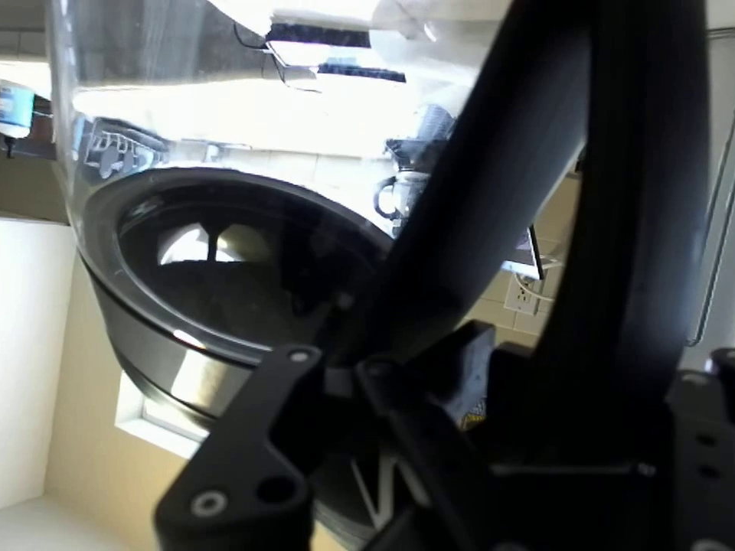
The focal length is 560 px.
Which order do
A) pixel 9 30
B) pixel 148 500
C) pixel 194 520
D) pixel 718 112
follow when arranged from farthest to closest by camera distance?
pixel 148 500 → pixel 9 30 → pixel 718 112 → pixel 194 520

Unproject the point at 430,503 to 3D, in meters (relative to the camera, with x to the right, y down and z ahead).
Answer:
(0.010, 0.035, 0.085)

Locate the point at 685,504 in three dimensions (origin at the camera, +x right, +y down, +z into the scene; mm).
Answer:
(43, 31, 76)

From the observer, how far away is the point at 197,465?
9.3cm

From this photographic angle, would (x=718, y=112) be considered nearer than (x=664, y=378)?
No

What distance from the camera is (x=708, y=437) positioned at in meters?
0.09

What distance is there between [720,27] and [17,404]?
2.56 metres

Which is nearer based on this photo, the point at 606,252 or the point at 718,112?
the point at 606,252

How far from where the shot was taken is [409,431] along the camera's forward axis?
9.9cm

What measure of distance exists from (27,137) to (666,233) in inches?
77.20

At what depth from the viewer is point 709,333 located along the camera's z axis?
1.456 feet

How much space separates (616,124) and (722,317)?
423 mm

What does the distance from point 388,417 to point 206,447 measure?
33 millimetres

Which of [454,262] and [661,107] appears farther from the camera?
[454,262]

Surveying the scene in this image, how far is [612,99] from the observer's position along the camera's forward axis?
93 millimetres

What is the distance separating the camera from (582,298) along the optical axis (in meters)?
0.10

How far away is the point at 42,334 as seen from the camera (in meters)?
2.26

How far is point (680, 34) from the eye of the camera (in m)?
0.09

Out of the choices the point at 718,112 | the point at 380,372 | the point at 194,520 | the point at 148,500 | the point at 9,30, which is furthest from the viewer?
the point at 148,500

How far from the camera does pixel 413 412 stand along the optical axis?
104 millimetres

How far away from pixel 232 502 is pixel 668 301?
0.08 metres

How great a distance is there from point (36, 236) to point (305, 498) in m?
2.41

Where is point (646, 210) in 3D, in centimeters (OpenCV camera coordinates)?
(4.5, -1.0, 9.1)
